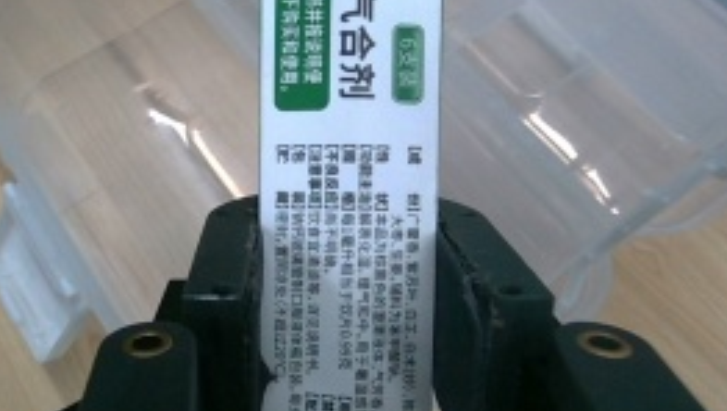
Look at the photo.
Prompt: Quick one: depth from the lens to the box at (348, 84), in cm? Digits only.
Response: 9.3

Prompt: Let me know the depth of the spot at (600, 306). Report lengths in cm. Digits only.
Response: 35.3

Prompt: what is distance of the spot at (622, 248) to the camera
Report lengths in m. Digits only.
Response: 0.377

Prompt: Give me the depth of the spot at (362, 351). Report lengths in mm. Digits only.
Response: 94

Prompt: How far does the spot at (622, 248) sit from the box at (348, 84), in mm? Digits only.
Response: 326

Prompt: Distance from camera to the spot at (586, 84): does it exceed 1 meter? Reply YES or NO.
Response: NO

